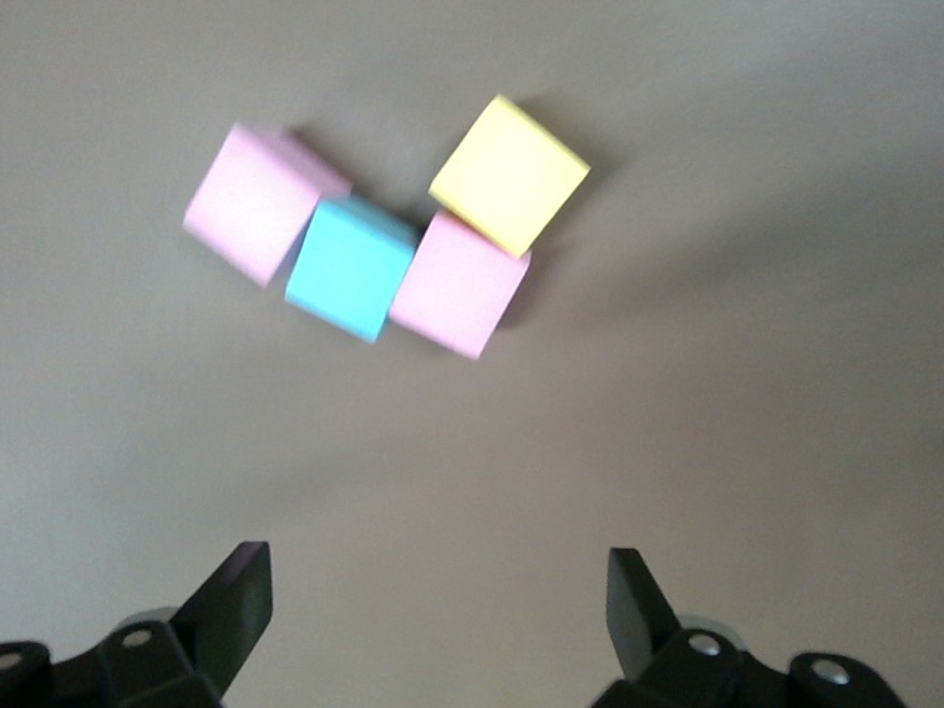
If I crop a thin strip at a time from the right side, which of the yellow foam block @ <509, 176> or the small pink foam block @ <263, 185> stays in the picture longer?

the small pink foam block

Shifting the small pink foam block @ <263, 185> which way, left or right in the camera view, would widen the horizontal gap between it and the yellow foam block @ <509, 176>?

left

